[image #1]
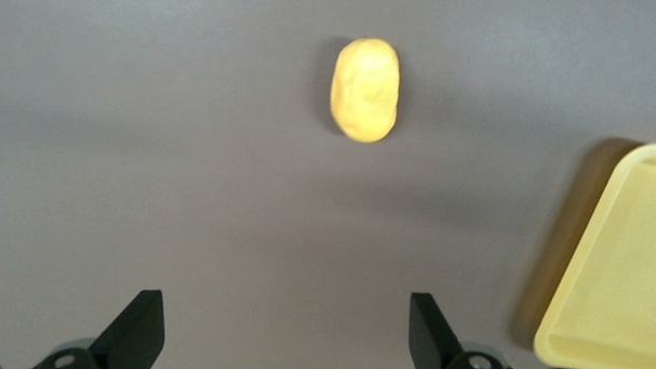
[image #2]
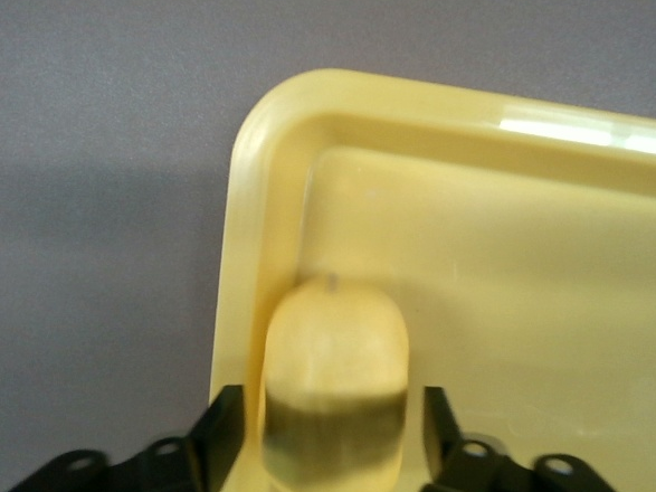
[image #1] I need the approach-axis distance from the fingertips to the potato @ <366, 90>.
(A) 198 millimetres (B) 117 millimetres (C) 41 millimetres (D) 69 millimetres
A
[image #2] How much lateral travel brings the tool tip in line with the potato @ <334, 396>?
right by 1 millimetre
